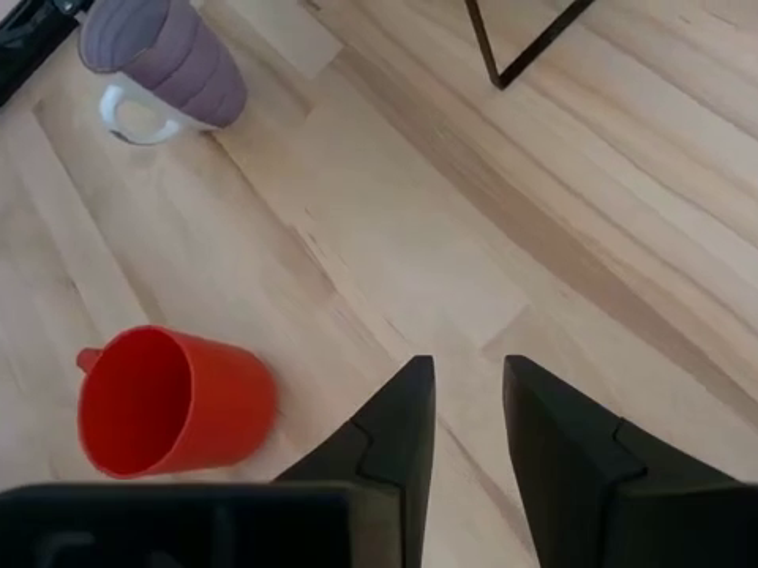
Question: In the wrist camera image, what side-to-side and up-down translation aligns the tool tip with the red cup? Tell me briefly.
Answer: 19.3 cm left and 14.5 cm down, roughly.

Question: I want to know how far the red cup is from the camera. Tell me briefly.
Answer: 33.6 cm or so.

